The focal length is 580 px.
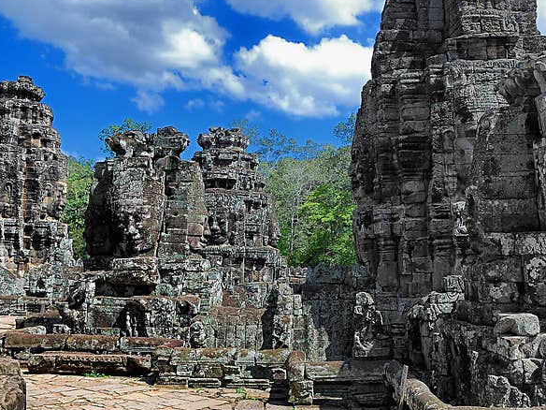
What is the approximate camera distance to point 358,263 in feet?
35.4

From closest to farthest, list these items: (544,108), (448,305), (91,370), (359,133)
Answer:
(544,108) < (448,305) < (91,370) < (359,133)

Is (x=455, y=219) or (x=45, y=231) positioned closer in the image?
(x=455, y=219)

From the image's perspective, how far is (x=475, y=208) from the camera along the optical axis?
5.10 m

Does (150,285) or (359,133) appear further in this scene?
(359,133)

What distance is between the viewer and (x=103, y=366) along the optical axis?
764 centimetres

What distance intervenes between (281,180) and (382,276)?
31878mm

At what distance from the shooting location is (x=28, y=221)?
2222 centimetres

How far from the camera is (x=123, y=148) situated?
9813mm

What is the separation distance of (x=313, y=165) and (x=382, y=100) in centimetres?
3446

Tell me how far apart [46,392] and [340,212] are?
2012 cm

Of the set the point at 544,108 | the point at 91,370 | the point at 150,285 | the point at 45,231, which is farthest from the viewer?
the point at 45,231

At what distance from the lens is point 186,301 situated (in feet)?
28.7

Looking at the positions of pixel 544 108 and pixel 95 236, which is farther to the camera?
pixel 95 236

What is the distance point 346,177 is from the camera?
112ft

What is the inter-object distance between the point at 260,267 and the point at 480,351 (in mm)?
15080

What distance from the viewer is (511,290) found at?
15.3ft

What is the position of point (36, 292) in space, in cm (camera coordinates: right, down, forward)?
(-763, 283, 1908)

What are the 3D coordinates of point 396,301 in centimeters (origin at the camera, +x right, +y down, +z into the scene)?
(182, 142, 840)

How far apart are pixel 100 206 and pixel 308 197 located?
918 inches

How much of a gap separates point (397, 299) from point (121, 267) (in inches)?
166

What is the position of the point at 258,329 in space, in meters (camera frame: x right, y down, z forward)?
(-0.21, 1.90, 8.80)

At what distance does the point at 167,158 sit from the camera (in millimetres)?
10632
